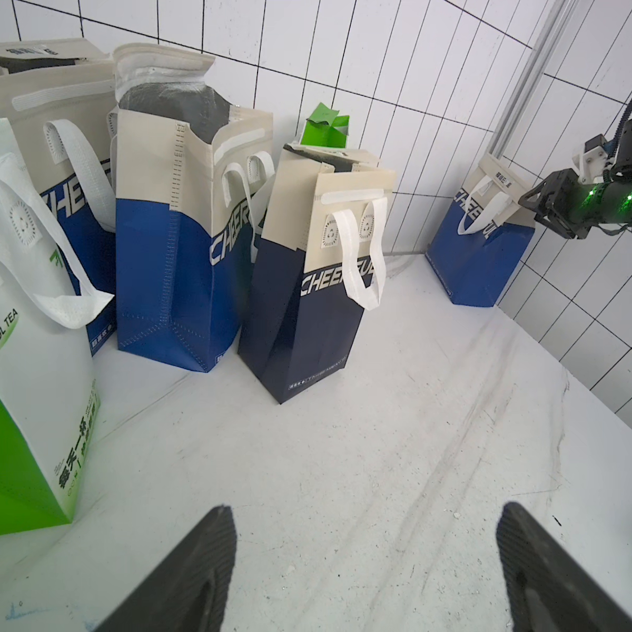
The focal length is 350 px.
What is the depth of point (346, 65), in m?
0.586
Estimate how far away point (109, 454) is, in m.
0.348
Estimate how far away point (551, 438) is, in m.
0.573
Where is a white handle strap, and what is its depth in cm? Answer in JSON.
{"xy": [66, 139], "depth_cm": 31.8}
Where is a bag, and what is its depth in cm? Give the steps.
Pixel: (318, 268)
Edge pixels: (297, 393), (343, 149)
Size in the image = √((343 − 297)² + (393 − 149)²) = 248 px
True size ≈ 27.8 cm
Depth = focal length × true size ÷ size in the image = 350 × 27.8 ÷ 248 = 39.2 cm
